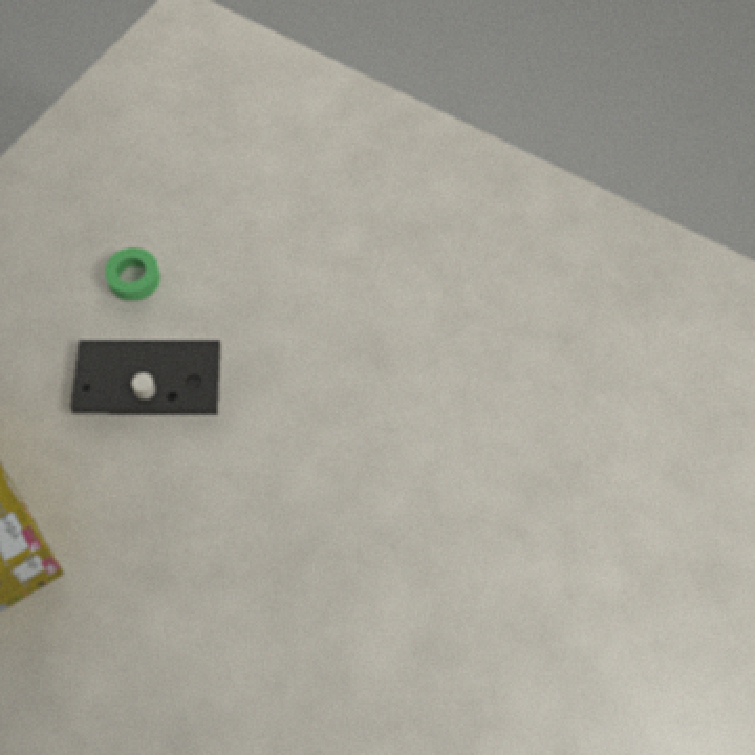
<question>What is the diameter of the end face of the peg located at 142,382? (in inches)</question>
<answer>0.8 in</answer>
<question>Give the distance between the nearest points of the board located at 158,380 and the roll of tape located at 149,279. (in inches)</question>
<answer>2.2 in</answer>
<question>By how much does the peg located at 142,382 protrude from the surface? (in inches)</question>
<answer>0.7 in</answer>
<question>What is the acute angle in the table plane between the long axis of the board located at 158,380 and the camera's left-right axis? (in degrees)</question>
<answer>2 degrees</answer>
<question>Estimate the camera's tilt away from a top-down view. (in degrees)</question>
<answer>28 degrees</answer>
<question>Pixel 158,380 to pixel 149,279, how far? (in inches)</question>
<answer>4.8 in</answer>
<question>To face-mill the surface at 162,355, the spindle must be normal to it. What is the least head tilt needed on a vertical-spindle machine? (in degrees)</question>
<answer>0 degrees</answer>
